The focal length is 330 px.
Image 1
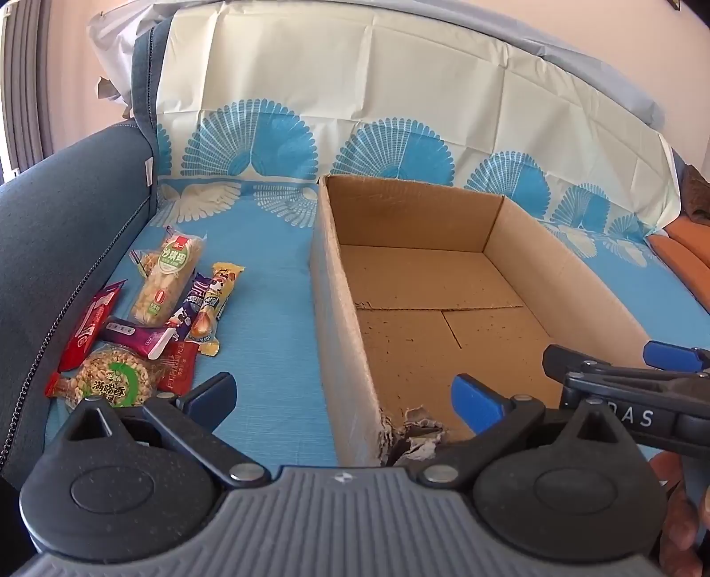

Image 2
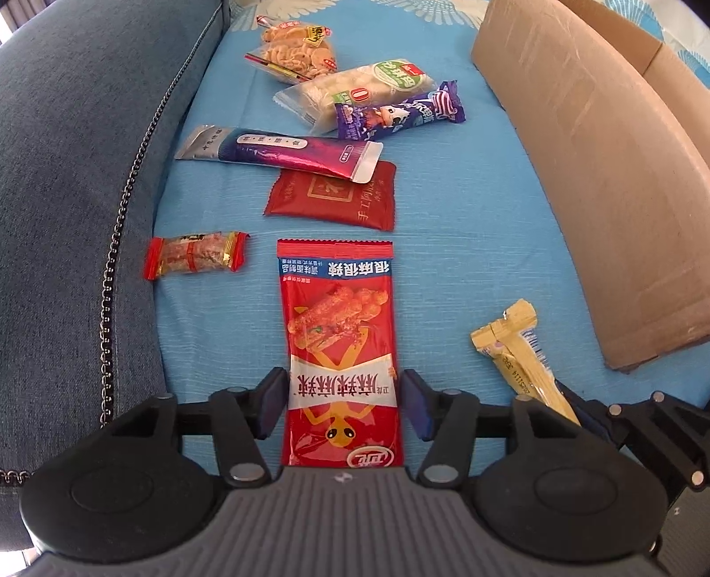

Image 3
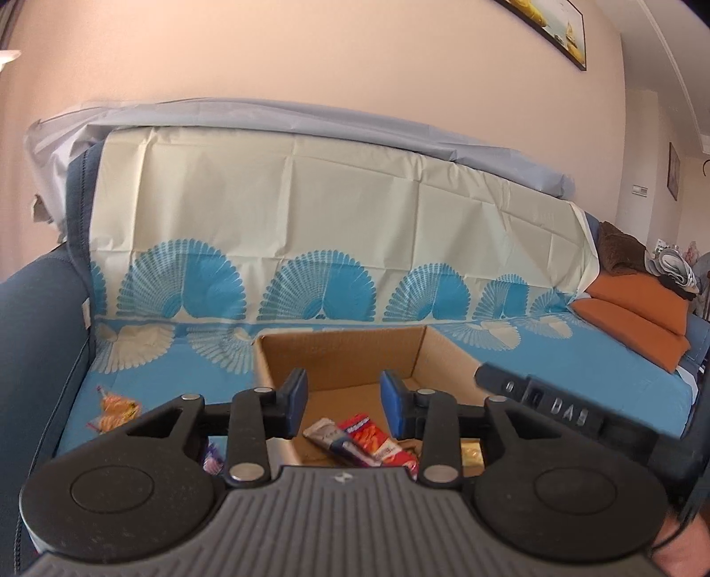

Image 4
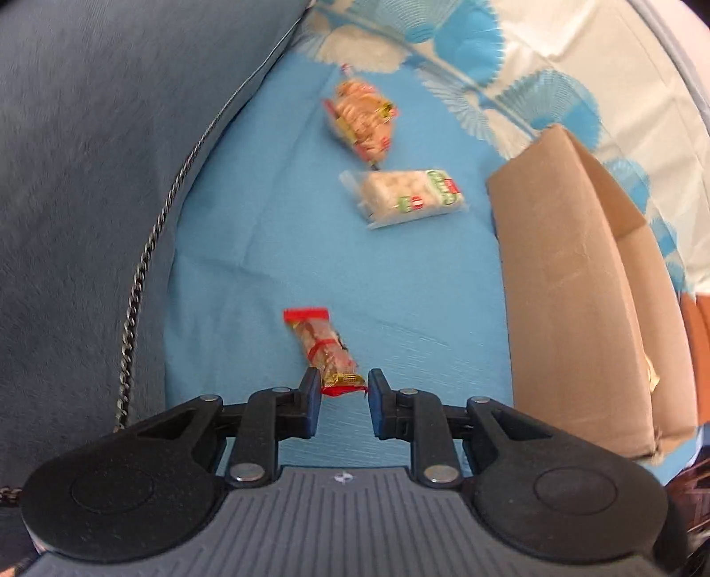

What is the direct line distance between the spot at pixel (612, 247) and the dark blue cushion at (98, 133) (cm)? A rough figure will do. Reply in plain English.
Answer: The straight-line distance between the spot at pixel (612, 247) and the dark blue cushion at (98, 133) is 32 centimetres.
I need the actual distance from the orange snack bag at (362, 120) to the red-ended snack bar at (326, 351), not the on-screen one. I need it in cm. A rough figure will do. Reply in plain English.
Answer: The distance of the orange snack bag at (362, 120) from the red-ended snack bar at (326, 351) is about 21 centimetres.
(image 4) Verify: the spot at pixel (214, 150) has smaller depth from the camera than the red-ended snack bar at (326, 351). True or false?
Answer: false
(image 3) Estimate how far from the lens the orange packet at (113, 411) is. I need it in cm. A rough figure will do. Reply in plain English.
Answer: The orange packet at (113, 411) has a depth from the camera of 33 centimetres.
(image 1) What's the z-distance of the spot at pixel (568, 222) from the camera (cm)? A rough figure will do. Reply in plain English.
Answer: The spot at pixel (568, 222) lies at roughly 76 centimetres from the camera.
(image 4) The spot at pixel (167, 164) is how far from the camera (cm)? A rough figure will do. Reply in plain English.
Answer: The scene depth at the spot at pixel (167, 164) is 14 centimetres.
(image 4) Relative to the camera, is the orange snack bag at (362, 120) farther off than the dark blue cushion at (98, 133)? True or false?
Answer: true
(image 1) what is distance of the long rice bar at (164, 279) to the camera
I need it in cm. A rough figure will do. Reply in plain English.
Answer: From the lens, the long rice bar at (164, 279) is about 31 centimetres away.
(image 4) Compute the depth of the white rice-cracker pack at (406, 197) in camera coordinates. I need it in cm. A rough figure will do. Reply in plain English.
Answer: By my estimate, the white rice-cracker pack at (406, 197) is 26 centimetres from the camera.
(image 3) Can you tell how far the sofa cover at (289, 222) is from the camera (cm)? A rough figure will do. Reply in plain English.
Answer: Measured from the camera, the sofa cover at (289, 222) is 65 centimetres away.
